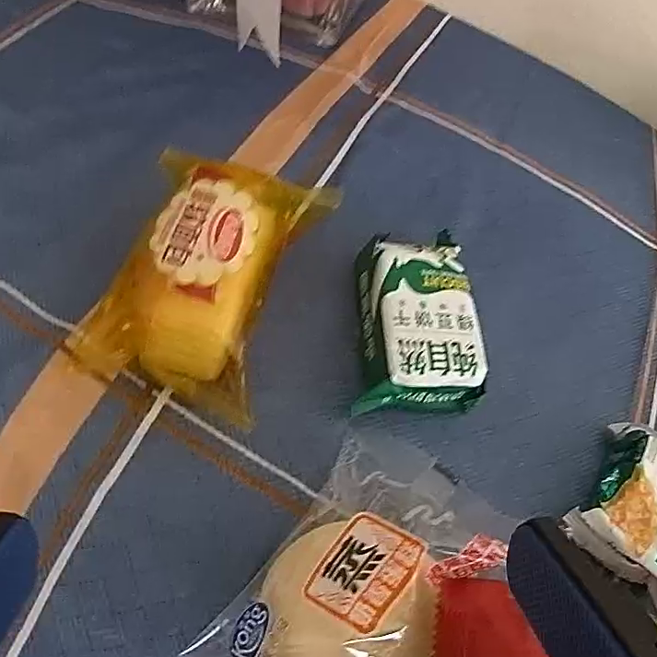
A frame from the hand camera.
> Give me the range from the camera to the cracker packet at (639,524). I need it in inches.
About 6.9 inches from the camera.
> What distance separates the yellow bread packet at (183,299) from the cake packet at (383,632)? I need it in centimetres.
I'd say 11.5 centimetres.
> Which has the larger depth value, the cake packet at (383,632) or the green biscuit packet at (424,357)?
The green biscuit packet is the more distant one.
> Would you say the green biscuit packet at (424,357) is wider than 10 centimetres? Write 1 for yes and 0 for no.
0
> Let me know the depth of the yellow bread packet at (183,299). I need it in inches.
Somewhere near 7.0 inches.
